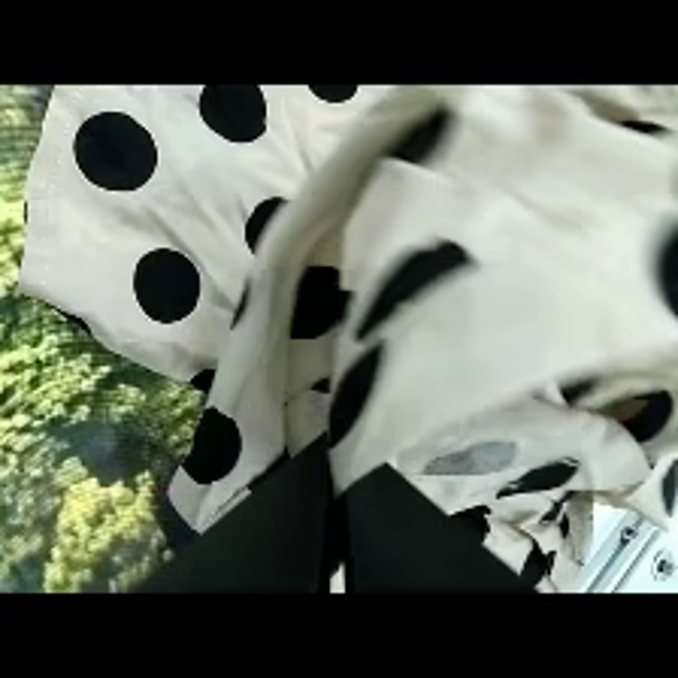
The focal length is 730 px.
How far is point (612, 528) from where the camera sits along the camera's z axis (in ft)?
1.384

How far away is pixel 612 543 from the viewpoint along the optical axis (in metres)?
0.422

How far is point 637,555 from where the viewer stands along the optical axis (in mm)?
436

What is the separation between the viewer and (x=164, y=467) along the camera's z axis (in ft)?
0.861
